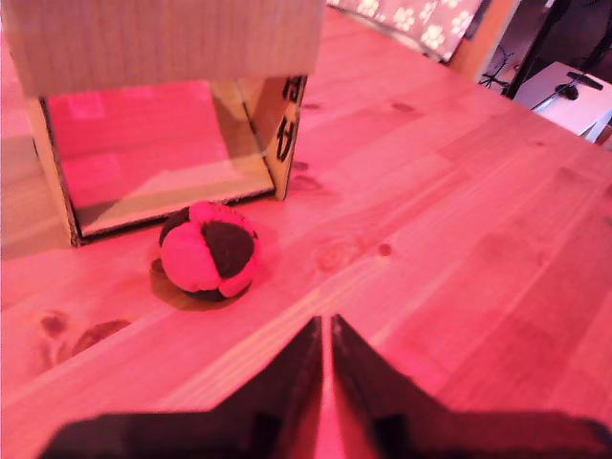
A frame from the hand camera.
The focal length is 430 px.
I'd like the distance from the camera to pixel (x=32, y=161). 31.7 centimetres
I want to know how far pixel (x=446, y=303) is from pixel (x=405, y=324). 3.7 centimetres
How much distance lies between pixel (x=239, y=221) and pixel (x=160, y=312), point to point? 6.9 centimetres
what is distance of pixel (x=405, y=324) to the camera 27.2 centimetres
Please report the distance between the lens and pixel (x=160, y=312). 24.8 centimetres
Which is more close to camera, pixel (x=239, y=221) or pixel (x=44, y=98)? Pixel (x=44, y=98)
I'm wondering how far pixel (x=232, y=311) is from pixel (x=32, y=161). 19.5 centimetres
How far does the camera sit from pixel (x=446, y=303)? 29.1 centimetres
